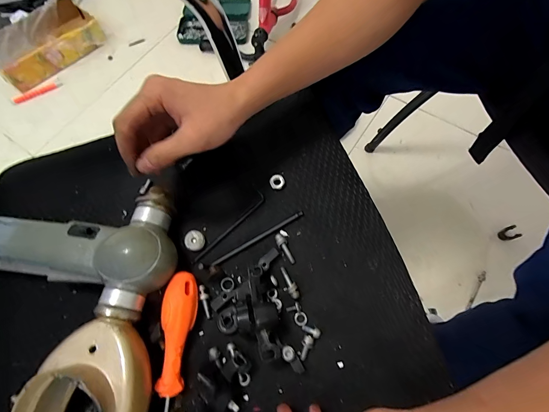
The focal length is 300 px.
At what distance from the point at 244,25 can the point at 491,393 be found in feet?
3.922

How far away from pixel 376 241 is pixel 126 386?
0.865ft

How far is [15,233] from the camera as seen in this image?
316mm

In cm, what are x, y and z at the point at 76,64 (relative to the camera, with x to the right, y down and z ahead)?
(-67.9, -48.4, 101.9)

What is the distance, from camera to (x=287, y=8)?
1041 millimetres

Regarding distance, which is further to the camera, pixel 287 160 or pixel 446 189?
pixel 446 189

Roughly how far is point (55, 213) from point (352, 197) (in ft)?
1.131

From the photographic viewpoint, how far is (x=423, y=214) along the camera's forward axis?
2.811 feet

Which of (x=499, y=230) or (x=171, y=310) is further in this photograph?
(x=499, y=230)

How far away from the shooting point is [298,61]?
0.979 ft

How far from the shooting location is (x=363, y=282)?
1.004ft

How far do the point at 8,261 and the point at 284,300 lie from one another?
28.8 cm

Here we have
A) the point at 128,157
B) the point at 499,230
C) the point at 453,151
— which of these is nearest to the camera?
the point at 128,157

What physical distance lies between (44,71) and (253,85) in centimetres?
109.4

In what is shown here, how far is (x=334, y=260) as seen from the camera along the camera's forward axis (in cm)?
31.4

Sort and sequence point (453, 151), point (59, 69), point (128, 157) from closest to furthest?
point (128, 157), point (453, 151), point (59, 69)

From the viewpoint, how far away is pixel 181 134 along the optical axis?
25.4 centimetres

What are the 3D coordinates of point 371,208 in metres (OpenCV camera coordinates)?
(0.108, 0.003, 0.339)

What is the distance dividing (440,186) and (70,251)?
89.0 centimetres

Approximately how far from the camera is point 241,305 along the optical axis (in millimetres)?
276

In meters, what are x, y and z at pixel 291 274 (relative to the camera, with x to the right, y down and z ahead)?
(0.017, 0.071, 0.314)

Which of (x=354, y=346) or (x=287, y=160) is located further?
(x=287, y=160)

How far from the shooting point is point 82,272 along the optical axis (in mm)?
293
